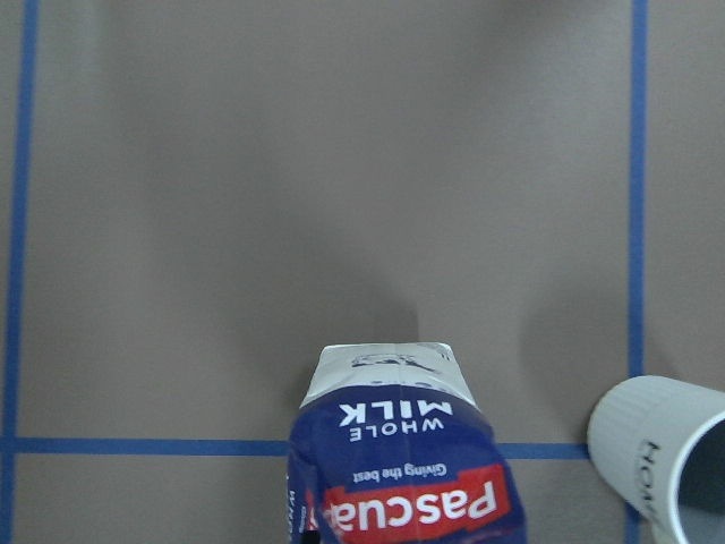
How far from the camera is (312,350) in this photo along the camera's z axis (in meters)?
0.335

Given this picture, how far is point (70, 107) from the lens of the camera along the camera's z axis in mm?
336

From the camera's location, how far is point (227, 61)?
1.100ft

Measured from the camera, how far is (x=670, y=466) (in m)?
0.241

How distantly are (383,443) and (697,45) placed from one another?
1.090 feet

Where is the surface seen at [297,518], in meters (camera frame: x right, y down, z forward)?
(-0.021, 0.078, 0.168)

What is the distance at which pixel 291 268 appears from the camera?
0.336 metres

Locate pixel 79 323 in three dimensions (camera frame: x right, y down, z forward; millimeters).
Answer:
(-181, 31, 336)

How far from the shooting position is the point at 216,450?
0.336 meters

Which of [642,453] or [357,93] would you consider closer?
[642,453]

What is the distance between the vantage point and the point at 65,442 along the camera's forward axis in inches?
13.24

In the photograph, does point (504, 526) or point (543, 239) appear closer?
point (504, 526)

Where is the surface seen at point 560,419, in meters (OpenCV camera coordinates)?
(0.125, 0.092, 0.334)

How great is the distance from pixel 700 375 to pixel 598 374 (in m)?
0.066

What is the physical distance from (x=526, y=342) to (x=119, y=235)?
0.878 ft

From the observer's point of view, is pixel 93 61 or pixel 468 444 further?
pixel 93 61

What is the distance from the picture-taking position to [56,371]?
33.6cm

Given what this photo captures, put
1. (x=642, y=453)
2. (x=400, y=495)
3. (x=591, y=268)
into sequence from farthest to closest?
1. (x=591, y=268)
2. (x=642, y=453)
3. (x=400, y=495)

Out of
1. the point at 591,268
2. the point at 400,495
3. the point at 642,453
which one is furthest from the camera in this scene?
the point at 591,268

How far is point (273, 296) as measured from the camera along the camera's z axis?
13.21 inches

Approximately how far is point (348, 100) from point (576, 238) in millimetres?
169

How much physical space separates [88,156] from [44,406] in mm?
162
